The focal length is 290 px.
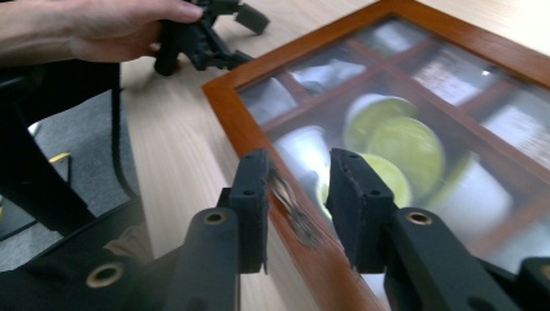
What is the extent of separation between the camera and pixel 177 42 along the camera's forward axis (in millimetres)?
296

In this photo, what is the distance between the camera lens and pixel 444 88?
194mm

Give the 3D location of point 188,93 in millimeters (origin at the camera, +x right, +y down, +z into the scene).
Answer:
(-102, -73, 335)

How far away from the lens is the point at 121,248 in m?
0.325

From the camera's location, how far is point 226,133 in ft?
0.649

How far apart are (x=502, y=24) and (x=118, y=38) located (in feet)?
1.289

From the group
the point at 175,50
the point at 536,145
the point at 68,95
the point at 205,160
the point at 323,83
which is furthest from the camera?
the point at 68,95

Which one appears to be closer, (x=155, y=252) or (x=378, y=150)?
(x=378, y=150)

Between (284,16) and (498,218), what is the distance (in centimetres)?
35.0

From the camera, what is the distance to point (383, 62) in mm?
217

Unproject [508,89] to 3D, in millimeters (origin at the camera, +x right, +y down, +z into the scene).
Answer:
(146, -41, 178)

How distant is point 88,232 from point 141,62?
0.265 meters

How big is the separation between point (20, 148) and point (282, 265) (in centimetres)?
36.4

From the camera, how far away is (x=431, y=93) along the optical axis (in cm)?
19.0

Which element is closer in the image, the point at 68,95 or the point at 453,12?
the point at 453,12

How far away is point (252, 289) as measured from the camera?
0.190 m

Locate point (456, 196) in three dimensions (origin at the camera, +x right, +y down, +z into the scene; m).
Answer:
(0.093, 0.021, 0.147)

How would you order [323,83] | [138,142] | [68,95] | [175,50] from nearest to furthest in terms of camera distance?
[323,83]
[138,142]
[175,50]
[68,95]

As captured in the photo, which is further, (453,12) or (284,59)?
(453,12)

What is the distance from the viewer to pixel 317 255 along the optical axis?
5.36 inches

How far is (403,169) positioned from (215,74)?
0.835ft

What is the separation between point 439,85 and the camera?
0.644ft

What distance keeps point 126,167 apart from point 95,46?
938 millimetres
